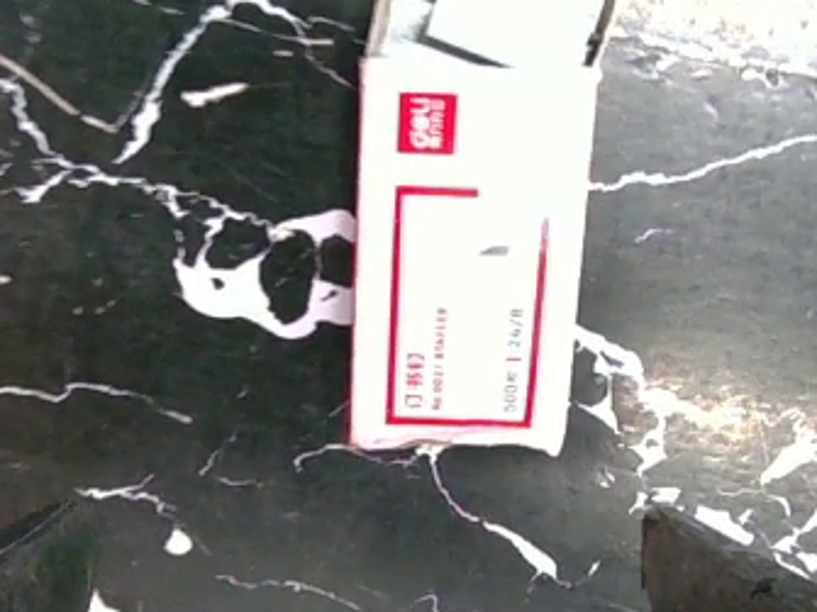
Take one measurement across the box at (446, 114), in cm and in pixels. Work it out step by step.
Real size ≈ 3.9 cm
Opposite edges: (363, 98), (590, 142)
Size in the image = √((590 - 363)² + (142 - 98)²) = 231 px
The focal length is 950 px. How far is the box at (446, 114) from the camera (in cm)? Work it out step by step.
Distance from the camera = focal length × real size / size in the image = 950 × 3.9 / 231 = 16.0 cm
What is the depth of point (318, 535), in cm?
19.9
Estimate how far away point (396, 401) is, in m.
0.17
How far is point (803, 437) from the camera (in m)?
0.19
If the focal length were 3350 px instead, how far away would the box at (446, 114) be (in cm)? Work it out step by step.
Distance from the camera = focal length × real size / size in the image = 3350 × 3.9 / 231 = 56.6 cm
